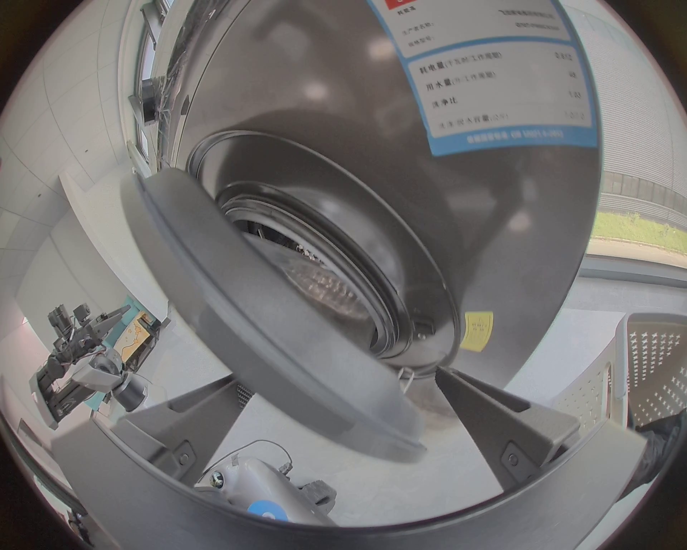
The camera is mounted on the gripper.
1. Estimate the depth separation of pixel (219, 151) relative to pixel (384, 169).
Approx. 4 centimetres
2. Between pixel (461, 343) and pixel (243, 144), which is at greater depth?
Pixel (461, 343)
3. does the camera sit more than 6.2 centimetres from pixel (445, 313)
Yes
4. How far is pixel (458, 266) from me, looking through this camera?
Approx. 9 centimetres
